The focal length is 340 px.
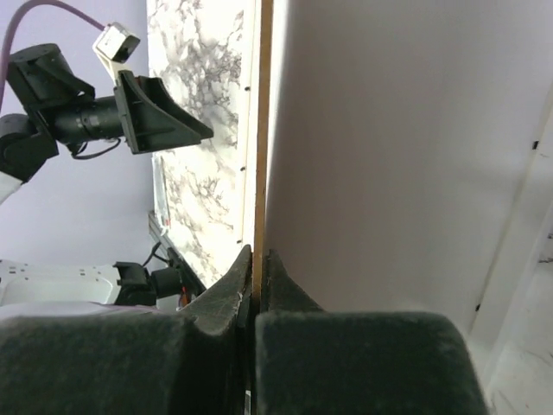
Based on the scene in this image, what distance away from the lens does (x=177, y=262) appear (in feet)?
2.503

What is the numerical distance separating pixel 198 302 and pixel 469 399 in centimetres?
6.8

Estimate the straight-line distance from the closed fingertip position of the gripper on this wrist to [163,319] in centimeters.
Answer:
11.5

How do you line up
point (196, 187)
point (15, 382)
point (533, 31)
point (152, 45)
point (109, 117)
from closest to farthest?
1. point (15, 382)
2. point (533, 31)
3. point (109, 117)
4. point (196, 187)
5. point (152, 45)

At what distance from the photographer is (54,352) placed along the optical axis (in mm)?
32

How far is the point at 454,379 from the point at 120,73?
45.3 cm

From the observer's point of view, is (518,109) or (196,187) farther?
(196,187)

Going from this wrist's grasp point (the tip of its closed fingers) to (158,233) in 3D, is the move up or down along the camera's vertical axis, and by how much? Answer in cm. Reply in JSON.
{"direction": "down", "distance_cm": 4.2}

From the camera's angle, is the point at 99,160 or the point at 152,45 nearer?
the point at 152,45

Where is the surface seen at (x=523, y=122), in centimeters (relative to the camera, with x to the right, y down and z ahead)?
(13.0, -4.7, 17.9)

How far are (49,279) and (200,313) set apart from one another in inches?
24.78

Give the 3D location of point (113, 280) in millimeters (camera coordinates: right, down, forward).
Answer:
(-318, 135, 645)

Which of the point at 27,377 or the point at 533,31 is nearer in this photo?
the point at 27,377

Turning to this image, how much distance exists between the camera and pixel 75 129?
0.445 metres

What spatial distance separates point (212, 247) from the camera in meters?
0.601

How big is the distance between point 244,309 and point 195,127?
481 millimetres

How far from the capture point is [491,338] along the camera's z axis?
21.6cm

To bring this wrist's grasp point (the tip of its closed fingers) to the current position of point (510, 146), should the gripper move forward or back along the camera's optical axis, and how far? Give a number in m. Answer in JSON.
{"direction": "forward", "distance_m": 0.034}

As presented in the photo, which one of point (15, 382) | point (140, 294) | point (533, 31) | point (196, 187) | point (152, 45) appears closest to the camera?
point (15, 382)

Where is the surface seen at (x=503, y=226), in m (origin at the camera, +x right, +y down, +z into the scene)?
(0.133, 0.010, 0.199)

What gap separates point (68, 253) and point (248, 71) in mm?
759

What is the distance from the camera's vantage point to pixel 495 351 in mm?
215

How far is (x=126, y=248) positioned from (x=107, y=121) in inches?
24.31

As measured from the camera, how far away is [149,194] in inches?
37.41

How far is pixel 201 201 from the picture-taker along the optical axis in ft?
2.007

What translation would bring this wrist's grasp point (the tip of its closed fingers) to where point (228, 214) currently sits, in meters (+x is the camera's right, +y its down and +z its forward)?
(-0.073, -0.012, 0.377)

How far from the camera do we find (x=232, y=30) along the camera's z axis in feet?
1.443
